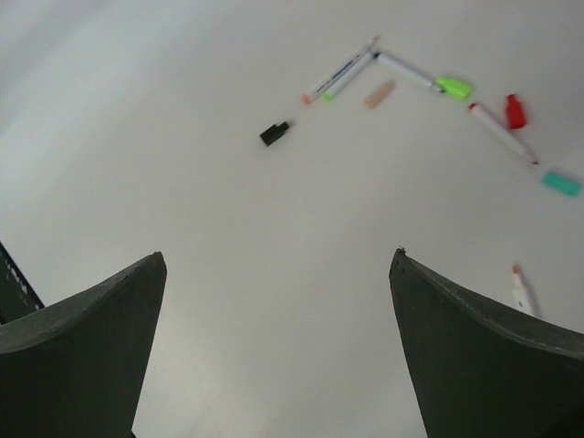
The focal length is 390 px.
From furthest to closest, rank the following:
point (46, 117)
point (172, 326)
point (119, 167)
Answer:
1. point (46, 117)
2. point (119, 167)
3. point (172, 326)

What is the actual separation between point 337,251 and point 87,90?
0.390m

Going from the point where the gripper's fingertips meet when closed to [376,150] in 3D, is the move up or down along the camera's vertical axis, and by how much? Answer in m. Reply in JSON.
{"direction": "up", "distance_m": 0.089}

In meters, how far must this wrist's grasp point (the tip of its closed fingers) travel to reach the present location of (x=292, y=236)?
0.259

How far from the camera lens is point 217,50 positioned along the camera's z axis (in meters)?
0.484

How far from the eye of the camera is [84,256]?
44.8 centimetres

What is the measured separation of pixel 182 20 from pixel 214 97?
0.131 meters

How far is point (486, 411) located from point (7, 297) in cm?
53.2

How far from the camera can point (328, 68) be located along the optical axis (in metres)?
0.449

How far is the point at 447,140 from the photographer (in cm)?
40.3

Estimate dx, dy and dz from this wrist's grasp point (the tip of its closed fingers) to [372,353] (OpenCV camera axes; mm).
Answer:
(80, 108, 217)

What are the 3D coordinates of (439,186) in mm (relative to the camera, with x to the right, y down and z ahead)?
(146, -32, 393)

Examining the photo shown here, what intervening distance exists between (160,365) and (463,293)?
14.53 inches

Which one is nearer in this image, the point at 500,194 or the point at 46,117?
the point at 500,194

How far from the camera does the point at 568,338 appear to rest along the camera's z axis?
7.8 cm

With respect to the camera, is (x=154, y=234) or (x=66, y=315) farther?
(x=154, y=234)

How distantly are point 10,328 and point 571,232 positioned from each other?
1.382 feet

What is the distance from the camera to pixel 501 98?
1.327 ft

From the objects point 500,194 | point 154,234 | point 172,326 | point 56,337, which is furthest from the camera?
point 154,234

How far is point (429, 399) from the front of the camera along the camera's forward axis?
0.112 metres

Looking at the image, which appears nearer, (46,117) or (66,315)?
(66,315)

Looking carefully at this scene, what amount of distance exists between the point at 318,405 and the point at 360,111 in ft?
0.986

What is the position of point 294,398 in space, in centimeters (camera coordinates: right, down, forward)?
(0.2, 16.9, 36.9)

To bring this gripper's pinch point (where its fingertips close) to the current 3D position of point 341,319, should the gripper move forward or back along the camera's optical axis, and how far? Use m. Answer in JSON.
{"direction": "forward", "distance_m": 0.229}

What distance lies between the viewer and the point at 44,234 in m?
0.465

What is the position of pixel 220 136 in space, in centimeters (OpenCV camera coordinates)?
(-8.3, -9.5, 45.3)

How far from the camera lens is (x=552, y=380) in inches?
2.46
